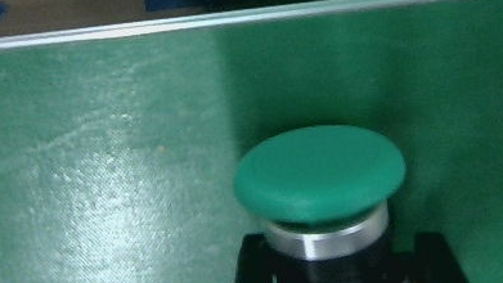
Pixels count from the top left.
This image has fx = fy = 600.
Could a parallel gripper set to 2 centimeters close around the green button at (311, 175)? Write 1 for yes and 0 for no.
0

